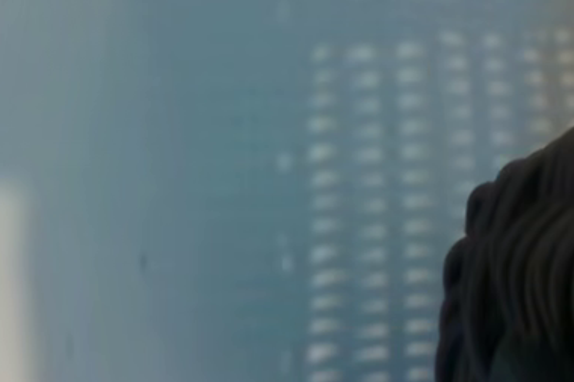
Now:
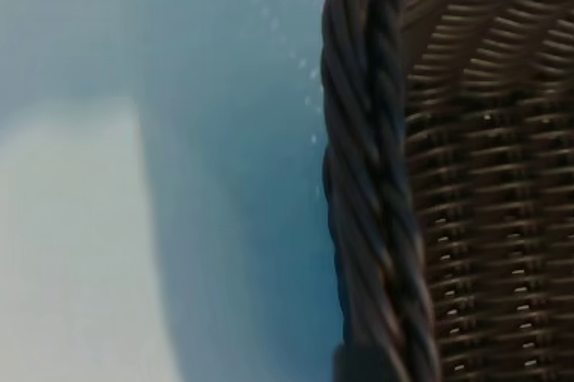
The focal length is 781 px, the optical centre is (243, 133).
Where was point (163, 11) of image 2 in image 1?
out of view
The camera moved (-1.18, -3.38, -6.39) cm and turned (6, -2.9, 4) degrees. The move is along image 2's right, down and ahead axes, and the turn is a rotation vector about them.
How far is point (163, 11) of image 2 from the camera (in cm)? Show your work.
Same point in image 1: out of view, so can't triangulate
Depth by eye: about 22.3 cm
